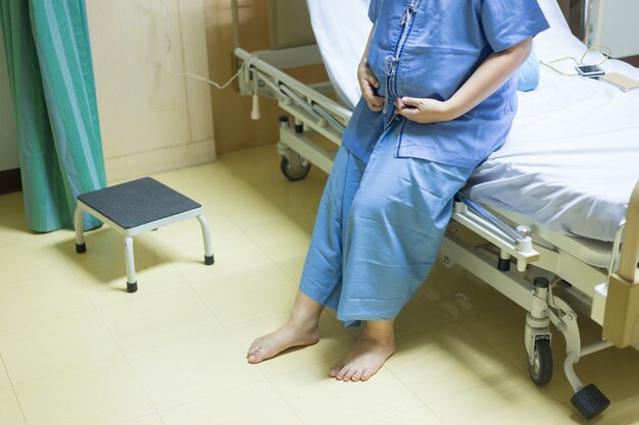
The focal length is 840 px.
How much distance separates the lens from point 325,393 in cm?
213

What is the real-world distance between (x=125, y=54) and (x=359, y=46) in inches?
39.9

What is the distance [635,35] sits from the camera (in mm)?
3996

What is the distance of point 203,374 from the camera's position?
2209 mm

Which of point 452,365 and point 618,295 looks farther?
point 452,365

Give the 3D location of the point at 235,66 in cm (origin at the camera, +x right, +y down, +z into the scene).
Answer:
(-34, -58, 336)

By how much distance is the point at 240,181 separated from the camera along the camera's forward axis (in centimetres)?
346

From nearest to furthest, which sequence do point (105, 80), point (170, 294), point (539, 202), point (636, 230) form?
point (636, 230) → point (539, 202) → point (170, 294) → point (105, 80)

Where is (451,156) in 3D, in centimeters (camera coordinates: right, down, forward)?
(33, -14, 213)

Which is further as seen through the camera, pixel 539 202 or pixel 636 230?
pixel 539 202

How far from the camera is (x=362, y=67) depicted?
229cm

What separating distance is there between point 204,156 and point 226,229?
0.68m

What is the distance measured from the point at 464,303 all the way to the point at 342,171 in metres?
0.59

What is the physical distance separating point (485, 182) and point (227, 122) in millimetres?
1812

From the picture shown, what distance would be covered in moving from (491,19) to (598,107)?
594mm

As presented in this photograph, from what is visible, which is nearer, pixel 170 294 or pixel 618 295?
pixel 618 295

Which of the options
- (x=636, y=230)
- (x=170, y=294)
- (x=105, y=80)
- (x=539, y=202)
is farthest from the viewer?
(x=105, y=80)

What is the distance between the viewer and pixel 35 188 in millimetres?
2967

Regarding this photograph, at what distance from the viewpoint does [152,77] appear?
133 inches

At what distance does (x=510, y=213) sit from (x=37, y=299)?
4.79 feet

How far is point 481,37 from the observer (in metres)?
2.05

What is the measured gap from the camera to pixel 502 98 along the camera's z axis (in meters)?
2.18

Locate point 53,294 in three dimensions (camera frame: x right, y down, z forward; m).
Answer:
(-0.83, 0.25, 2.62)
